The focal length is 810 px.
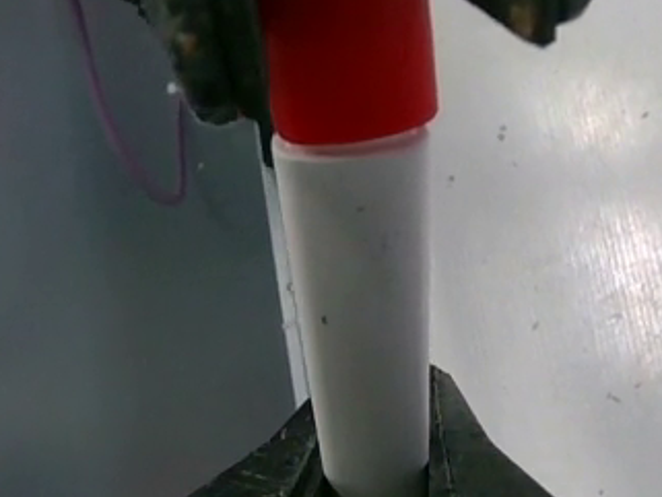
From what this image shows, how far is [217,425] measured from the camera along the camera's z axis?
0.567 metres

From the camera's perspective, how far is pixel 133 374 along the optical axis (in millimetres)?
630

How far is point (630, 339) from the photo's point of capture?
39.9 centimetres

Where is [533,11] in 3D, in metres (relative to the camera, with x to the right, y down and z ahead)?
(0.015, -0.018, 0.061)

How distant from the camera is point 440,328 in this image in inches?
18.56

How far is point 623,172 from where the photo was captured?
0.416m

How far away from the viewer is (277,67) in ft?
0.208

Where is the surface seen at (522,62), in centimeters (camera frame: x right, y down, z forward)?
(11.2, -10.8, 46.7)

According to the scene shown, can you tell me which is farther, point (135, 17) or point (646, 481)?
point (135, 17)

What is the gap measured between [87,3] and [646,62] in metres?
0.519

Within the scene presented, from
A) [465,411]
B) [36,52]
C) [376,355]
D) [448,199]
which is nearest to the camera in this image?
[376,355]

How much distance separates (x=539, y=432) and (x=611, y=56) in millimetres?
207

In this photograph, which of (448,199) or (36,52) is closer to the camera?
(448,199)

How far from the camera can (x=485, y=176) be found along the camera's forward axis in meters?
0.470

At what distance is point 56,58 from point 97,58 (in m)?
0.062

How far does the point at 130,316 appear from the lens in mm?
643

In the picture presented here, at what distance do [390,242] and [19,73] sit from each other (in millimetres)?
807

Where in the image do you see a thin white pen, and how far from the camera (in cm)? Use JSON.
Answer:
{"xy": [361, 330], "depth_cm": 8.0}
